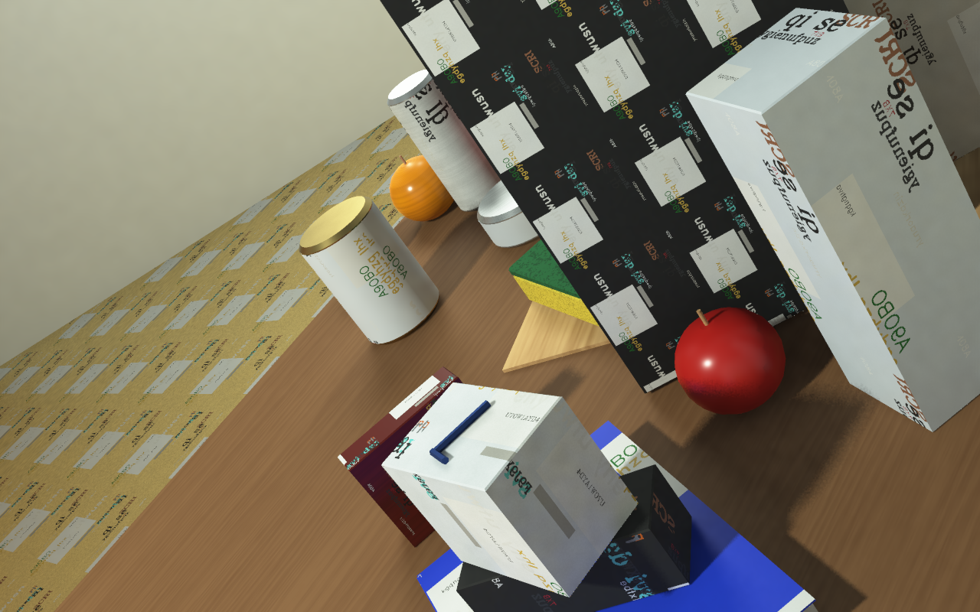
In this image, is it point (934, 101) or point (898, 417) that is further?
point (934, 101)

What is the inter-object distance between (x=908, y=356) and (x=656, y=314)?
178mm

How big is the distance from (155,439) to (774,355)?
270.2cm

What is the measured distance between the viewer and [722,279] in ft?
2.28

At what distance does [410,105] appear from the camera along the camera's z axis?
3.516 feet

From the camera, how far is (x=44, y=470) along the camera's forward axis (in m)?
3.41

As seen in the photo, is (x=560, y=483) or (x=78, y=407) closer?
(x=560, y=483)

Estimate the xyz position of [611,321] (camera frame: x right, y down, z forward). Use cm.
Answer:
(7.2, 0.9, 70.5)

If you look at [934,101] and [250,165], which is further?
[250,165]

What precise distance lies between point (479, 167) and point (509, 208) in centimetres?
12.5

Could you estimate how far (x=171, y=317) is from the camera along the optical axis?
3868mm

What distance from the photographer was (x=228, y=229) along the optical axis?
4.31m

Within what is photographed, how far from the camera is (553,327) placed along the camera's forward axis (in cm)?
86.2

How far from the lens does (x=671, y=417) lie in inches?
27.67

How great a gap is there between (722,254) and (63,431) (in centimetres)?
325.4

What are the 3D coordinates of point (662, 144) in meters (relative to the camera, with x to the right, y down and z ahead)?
(0.095, -0.089, 0.653)

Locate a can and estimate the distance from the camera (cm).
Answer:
[370,270], 96.5 cm

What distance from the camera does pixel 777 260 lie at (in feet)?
2.26
